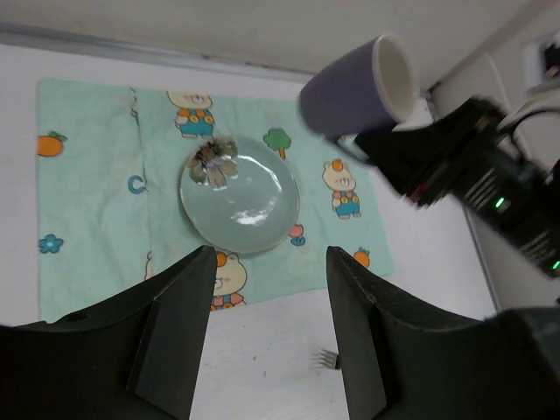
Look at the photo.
1. Edge to edge, how wide is the mug at 364,92 (centimeters)?
7.6 cm
2. Whats the length of the mug at 364,92
Give it in centimeters.
It's about 11.4 cm long.
3. For this image, determine the depth of the plate at 248,214. Give it in centimeters.
Estimated at 55.3 cm.
4. Find the real distance, not the image one, between the plate at 248,214 and the mug at 364,92. Give it in centimeters.
Somewhere around 30.2 cm.
